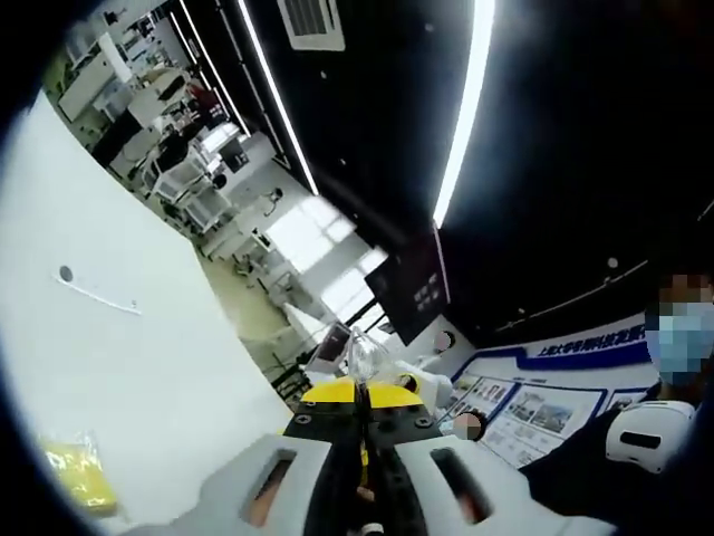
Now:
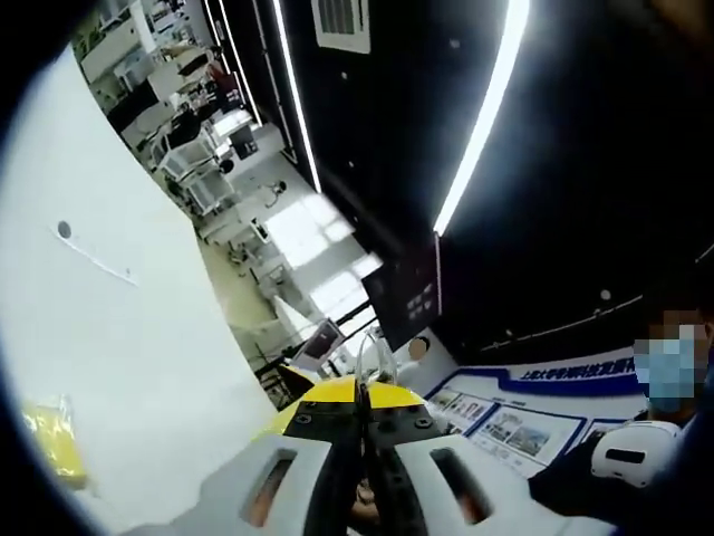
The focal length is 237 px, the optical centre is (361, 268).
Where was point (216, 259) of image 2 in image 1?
[222, 274]
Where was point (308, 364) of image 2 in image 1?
[323, 368]
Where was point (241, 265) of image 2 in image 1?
[248, 276]
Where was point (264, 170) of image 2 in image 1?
[259, 179]
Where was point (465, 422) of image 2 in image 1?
[488, 405]
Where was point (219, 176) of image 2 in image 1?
[213, 193]
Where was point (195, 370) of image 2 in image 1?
[211, 389]
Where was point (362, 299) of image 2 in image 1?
[370, 296]
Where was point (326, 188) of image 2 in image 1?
[322, 189]
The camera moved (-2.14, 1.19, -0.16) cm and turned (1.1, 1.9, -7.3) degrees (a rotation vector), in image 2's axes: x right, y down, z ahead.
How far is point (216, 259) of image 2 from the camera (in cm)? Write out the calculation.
Same point in image 1: (222, 274)
Lens distortion: too large to triangulate
Depth ≈ 324.5 cm
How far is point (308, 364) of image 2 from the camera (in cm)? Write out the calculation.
Same point in image 1: (323, 368)
Lens distortion: too large to triangulate
Depth ≈ 95.4 cm
